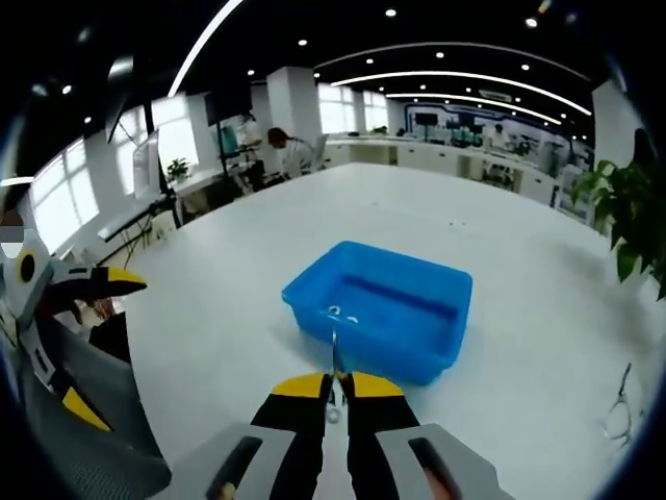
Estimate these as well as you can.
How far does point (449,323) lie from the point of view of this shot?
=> 21.7 cm
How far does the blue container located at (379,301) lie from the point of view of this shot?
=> 25.8 cm
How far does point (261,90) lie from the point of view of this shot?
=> 333.1 cm
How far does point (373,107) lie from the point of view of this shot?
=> 494.4 cm
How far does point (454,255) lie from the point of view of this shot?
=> 32.5 cm
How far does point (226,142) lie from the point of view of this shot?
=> 141.3 cm
